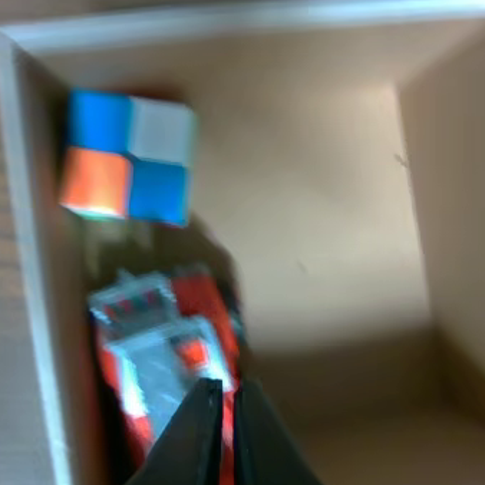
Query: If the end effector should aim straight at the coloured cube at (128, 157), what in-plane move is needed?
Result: Pointing the fingers straight at the coloured cube at (128, 157) calls for a shift of 3.7 cm to the left and 1.7 cm up.
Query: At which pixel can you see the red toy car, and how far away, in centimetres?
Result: (164, 355), 16.4 cm
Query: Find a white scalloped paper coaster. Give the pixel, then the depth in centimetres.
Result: I can't find the white scalloped paper coaster in this picture.
